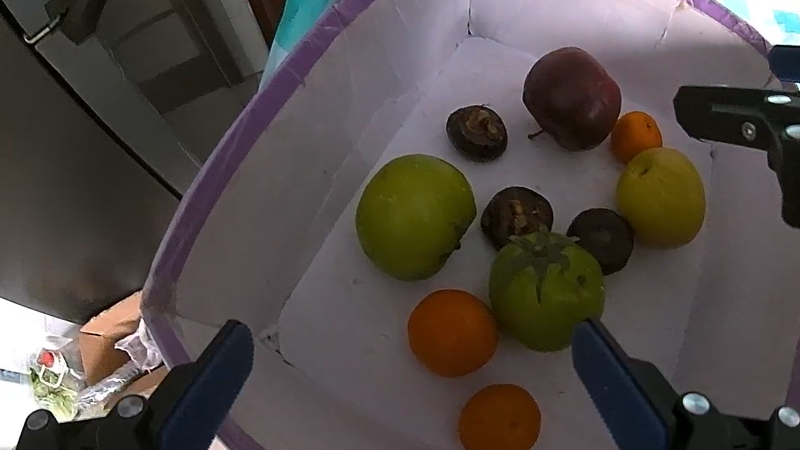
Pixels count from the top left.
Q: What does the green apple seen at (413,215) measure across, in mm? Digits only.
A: 56
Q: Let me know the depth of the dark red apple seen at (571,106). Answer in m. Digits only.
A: 0.221
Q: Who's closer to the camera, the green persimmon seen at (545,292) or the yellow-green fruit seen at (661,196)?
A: green persimmon
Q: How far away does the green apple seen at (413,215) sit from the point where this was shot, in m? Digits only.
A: 0.187
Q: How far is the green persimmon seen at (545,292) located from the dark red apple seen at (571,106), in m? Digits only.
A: 0.122
